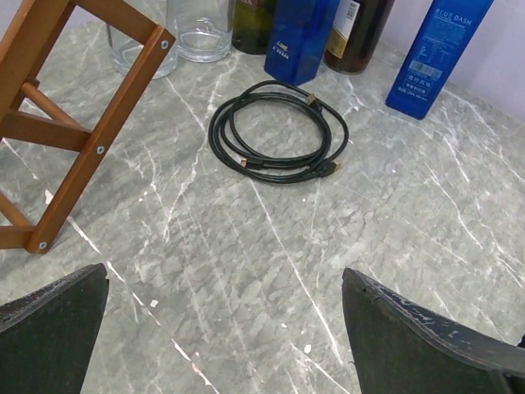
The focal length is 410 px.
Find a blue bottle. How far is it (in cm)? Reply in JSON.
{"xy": [453, 19], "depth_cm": 47.1}
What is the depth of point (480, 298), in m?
0.411
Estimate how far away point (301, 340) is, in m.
0.362
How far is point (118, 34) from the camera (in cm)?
51.3
